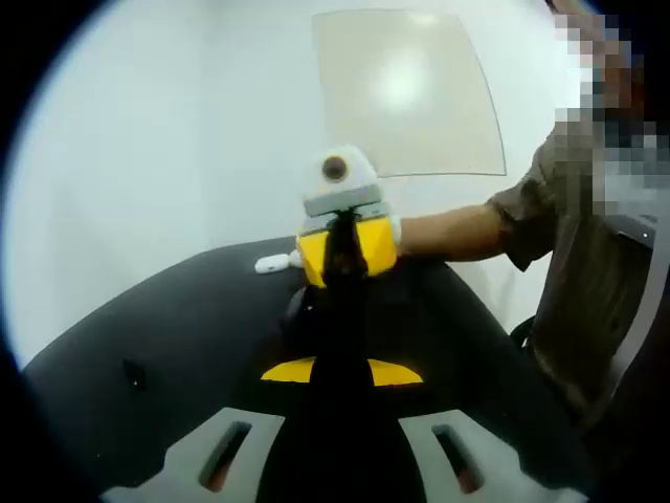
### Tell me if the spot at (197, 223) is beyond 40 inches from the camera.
No.

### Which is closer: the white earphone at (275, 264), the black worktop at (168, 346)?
The black worktop.

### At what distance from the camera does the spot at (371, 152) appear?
24 inches.

